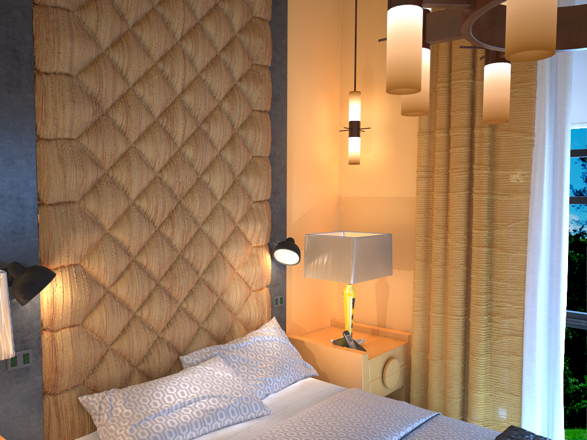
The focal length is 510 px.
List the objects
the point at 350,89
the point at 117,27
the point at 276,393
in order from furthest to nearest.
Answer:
the point at 350,89, the point at 276,393, the point at 117,27

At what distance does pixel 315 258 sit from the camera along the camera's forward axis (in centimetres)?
344

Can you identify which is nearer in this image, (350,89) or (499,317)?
(499,317)

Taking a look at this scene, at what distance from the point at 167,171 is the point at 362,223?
177cm

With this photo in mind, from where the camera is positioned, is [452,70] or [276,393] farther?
[452,70]

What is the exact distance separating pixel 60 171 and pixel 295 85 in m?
1.90

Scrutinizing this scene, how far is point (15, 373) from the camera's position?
224 cm

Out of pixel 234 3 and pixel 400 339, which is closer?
pixel 234 3

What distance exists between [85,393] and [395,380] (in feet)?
6.64

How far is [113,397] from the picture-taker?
2.42 metres

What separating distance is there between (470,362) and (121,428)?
215 centimetres

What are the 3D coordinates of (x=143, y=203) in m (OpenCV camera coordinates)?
(-0.78, -0.14, 2.66)

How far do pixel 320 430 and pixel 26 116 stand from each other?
192 cm

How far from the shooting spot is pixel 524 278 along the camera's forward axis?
3101 mm

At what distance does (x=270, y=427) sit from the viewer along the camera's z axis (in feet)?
8.34

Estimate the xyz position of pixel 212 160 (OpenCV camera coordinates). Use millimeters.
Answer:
(-480, -421, 3031)

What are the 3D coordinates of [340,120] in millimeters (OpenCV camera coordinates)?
(381, -891, 4090)

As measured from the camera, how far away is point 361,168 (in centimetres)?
399

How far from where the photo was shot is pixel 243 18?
3127mm

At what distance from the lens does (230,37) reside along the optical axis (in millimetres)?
3069

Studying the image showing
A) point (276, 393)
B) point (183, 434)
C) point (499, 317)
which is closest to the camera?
point (183, 434)

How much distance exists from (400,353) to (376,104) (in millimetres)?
1856

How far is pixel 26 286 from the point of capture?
208 cm
